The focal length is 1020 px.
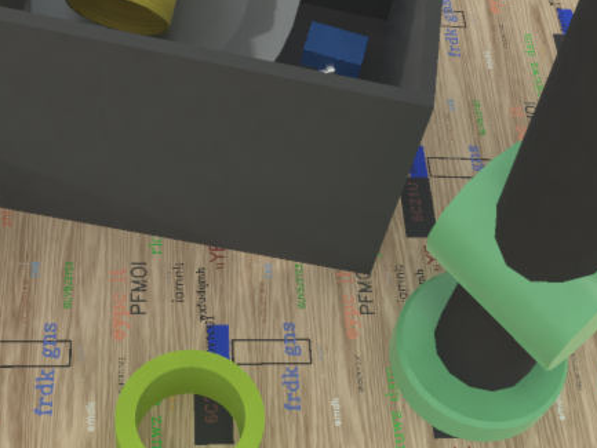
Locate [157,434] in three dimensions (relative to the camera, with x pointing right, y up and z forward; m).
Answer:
(-0.103, -0.155, 0.752)

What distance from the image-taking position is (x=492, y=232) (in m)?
0.639

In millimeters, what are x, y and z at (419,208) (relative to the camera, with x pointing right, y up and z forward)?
(106, 13, 895)

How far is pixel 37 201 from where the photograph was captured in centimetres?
82.5

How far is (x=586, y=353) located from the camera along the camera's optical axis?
837 millimetres

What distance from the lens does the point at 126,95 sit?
2.301 ft

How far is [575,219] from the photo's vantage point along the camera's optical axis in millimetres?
551

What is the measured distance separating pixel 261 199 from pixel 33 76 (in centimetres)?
18.6

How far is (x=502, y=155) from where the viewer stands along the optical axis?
65.0cm

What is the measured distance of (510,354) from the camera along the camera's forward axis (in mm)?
716

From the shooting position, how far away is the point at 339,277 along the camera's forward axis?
0.846 m

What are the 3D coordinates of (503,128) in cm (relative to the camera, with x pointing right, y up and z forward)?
(19.3, 9.0, 95.8)

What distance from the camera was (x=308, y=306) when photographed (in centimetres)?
82.7
